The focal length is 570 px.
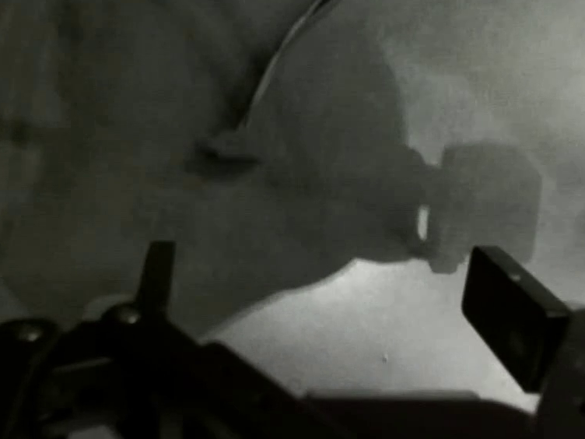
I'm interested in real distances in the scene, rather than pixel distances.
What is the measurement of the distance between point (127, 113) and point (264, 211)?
0.055 meters

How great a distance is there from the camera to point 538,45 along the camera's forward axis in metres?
0.181

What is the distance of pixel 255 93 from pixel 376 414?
113 millimetres

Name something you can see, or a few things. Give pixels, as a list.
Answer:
- thin dark cord (317, 8)

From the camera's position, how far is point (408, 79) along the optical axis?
0.593ft

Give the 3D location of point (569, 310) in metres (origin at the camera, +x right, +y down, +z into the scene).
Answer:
(0.061, 0.020, 0.136)

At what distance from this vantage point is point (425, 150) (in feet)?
0.614

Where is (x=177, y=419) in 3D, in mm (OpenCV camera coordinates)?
(-19, 33, 93)

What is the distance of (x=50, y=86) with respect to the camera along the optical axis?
0.174 m

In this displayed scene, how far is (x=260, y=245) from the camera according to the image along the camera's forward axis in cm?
19.2

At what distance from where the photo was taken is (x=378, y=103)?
0.182 metres

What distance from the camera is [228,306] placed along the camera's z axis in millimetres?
197

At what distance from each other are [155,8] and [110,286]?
93 millimetres

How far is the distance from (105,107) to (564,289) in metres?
0.162

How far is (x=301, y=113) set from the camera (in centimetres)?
18.2

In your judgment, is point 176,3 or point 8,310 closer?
point 176,3

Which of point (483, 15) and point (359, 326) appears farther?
point (359, 326)
